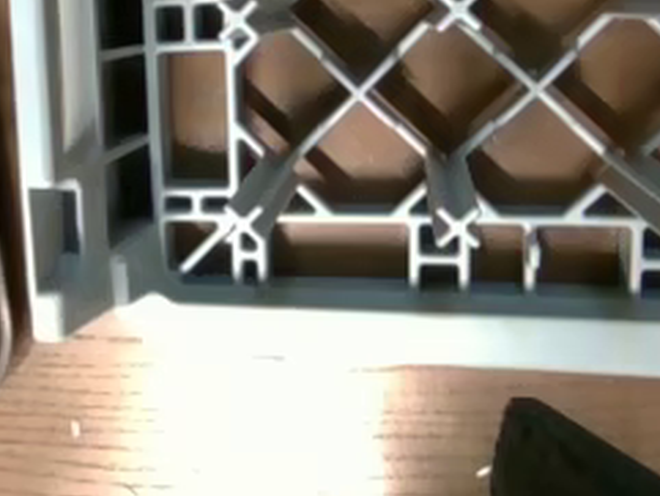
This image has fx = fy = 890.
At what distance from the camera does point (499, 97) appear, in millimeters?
310 mm
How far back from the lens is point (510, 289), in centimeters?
31.5 cm
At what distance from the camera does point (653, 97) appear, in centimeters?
30.6 cm
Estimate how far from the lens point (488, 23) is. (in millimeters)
304 mm
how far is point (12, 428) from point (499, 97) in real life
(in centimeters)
23.2 cm
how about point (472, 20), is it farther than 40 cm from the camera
no
